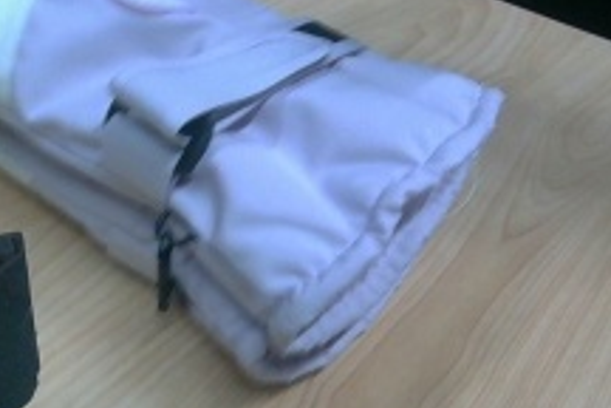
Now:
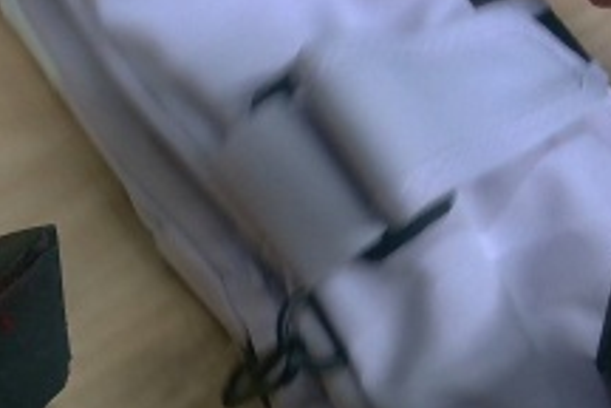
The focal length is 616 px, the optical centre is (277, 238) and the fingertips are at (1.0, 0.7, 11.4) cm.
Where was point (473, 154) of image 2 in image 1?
[221, 96]
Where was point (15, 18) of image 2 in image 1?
[3, 163]
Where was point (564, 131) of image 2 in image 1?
[304, 74]
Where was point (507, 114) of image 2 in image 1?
[254, 75]
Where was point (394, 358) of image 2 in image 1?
[214, 218]
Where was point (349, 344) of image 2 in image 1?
[193, 226]
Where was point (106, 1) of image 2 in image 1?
[29, 113]
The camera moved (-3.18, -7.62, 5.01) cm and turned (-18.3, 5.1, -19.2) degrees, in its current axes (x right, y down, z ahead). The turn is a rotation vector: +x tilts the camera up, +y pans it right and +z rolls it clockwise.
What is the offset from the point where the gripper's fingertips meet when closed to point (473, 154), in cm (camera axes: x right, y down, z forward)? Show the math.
Same point in image 1: (221, 96)
Lens distortion: small
Without the rotation = (221, 96) rotated by (18.3, -5.1, 19.2) degrees = (248, -158)
Disparity in y = -158 - 154 = -312 px
Pixels from centre = -158 - 238 = -396 px
Depth = (focal length · move down - pixels from centre · move ahead) / disparity = (616 · (-7.62) - (-396) · 5.01) / (-312) = (-4693.92 - (-1983.96)) / (-312) = -2709.96 / (-312) = 8.7 cm
Right of the camera = (x - centre x) · depth / focal length = (473 - 277) · 8.7 / 616 = 2.8 cm
Down from the camera = (y - centre y) · depth / focal length = (154 - 238) · 8.7 / 616 = -1.2 cm
From the fingertips = (right, down, depth) - fingertips = (2.8, -1.2, 8.7) - (1.0, 0.7, 11.4) = (1.8, -1.9, -2.7) cm
Would the fingertips close on that exact spot? no
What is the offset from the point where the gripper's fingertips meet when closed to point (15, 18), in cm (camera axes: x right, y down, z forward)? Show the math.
Same point in image 1: (3, 163)
Lens distortion: small
Without the rotation = (3, 163) rotated by (18.3, -5.1, 19.2) degrees = (-21, -175)
Disparity in y = -175 - 18 = -193 px
Pixels from centre = -175 - 238 = -413 px
Depth = (focal length · move down - pixels from centre · move ahead) / disparity = (616 · (-7.62) - (-413) · 5.01) / (-193) = (-4693.92 - (-2069.13)) / (-193) = -2624.79 / (-193) = 13.6 cm
Right of the camera = (x - centre x) · depth / focal length = (15 - 277) · 13.6 / 616 = -5.8 cm
Down from the camera = (y - centre y) · depth / focal length = (18 - 238) · 13.6 / 616 = -4.9 cm
From the fingertips = (right, down, depth) - fingertips = (-5.8, -4.9, 13.6) - (1.0, 0.7, 11.4) = (-6.8, -5.6, 2.2) cm
Would the fingertips close on that exact spot? no
